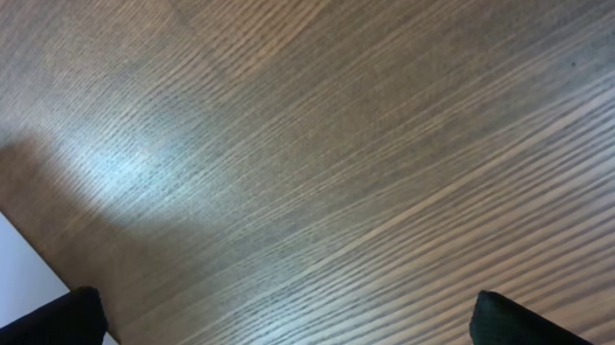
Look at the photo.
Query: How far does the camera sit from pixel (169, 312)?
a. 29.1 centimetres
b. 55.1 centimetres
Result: a. 29.1 centimetres
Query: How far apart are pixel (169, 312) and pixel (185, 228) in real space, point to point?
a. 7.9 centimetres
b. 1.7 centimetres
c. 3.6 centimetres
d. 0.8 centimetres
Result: a. 7.9 centimetres
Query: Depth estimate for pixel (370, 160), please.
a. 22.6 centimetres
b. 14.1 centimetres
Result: a. 22.6 centimetres
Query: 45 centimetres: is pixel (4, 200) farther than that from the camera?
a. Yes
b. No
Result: b. No
